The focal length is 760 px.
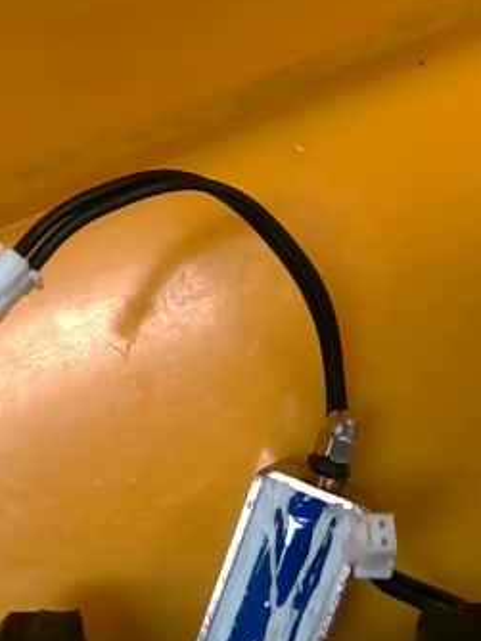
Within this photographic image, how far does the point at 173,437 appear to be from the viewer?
0.113 m

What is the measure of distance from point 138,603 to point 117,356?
3.6 centimetres

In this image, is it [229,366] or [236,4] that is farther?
[229,366]

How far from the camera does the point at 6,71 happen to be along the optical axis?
80 mm

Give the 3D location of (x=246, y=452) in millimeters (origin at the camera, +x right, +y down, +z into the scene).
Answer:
(1, 19, 112)

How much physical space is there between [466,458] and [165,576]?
47 mm

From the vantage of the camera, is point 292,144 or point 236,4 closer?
point 236,4

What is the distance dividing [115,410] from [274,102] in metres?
0.052

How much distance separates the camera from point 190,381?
114mm

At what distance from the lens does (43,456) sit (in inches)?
4.51

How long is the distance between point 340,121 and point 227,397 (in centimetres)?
4.6

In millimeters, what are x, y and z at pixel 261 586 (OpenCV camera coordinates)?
(3, 35, 102)

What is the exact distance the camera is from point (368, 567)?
0.100 m

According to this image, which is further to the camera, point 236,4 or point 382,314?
point 382,314

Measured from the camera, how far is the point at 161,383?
0.114m

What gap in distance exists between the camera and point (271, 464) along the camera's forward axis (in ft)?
0.367

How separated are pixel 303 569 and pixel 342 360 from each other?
29mm

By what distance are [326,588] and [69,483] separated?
0.041m

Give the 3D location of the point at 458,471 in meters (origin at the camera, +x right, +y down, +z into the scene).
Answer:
(0.032, 0.022, 0.110)

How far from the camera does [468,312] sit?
0.366 ft

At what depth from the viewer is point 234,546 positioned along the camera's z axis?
0.104 m
